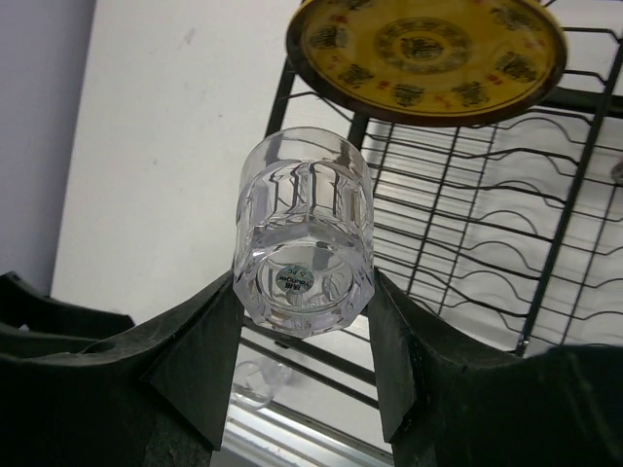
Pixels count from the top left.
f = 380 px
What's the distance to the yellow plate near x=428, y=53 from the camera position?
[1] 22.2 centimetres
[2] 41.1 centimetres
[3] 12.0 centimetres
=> [1] 22.2 centimetres
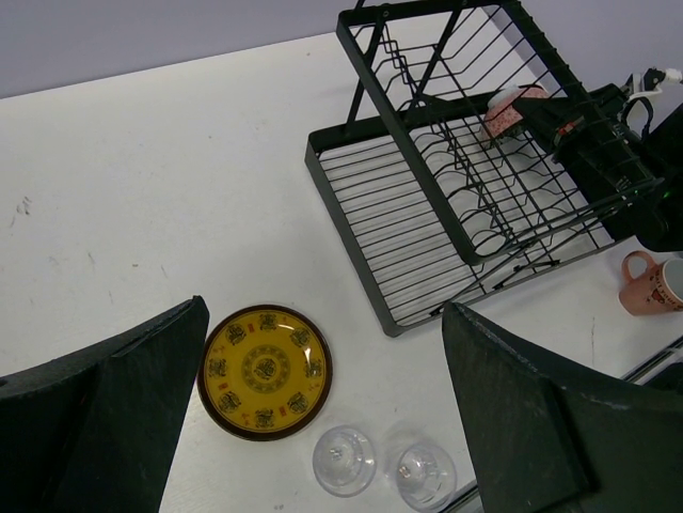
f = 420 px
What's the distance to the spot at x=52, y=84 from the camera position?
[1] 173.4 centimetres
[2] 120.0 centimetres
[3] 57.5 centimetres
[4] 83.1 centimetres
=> [3] 57.5 centimetres
